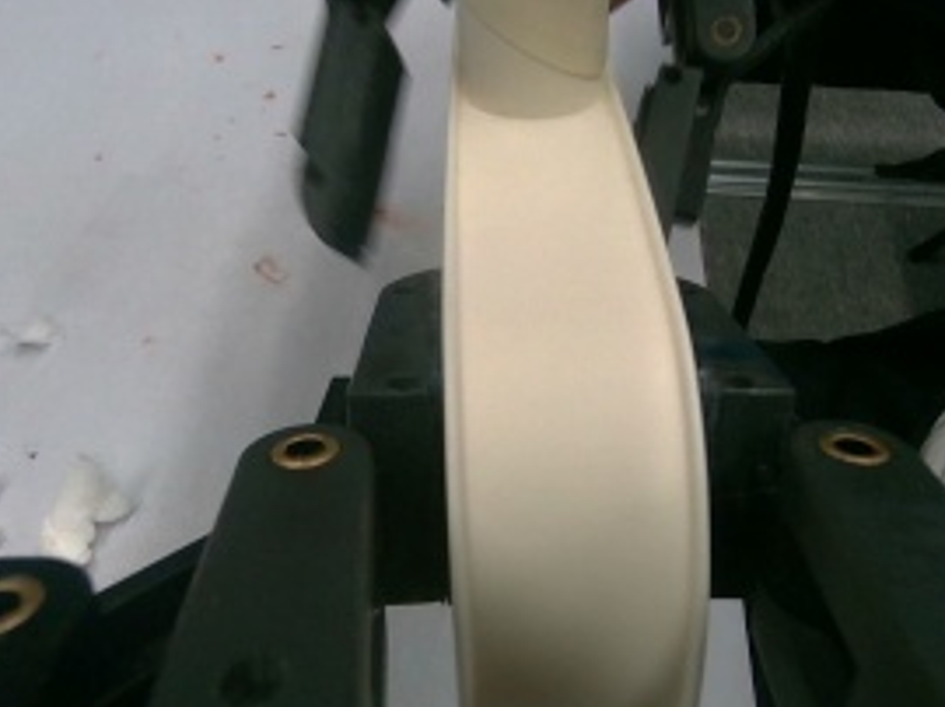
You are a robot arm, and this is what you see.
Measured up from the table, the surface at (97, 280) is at 0.0 centimetres.
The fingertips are 11.1 centimetres off the table.
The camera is 19.7 centimetres above the table.
